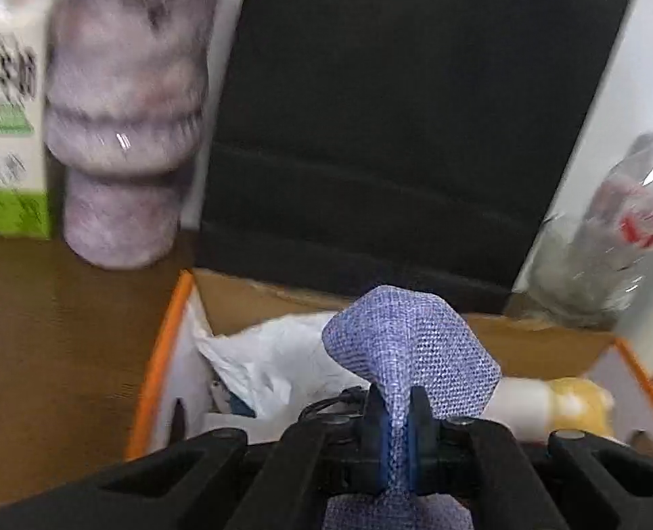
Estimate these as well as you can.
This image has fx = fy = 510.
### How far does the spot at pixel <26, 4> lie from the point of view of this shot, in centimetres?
The camera is 30.6 centimetres from the spot at pixel <26, 4>.

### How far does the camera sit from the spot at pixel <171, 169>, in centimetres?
The depth is 36.9 centimetres.

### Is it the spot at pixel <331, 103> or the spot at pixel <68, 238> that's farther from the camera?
Looks like the spot at pixel <68, 238>.

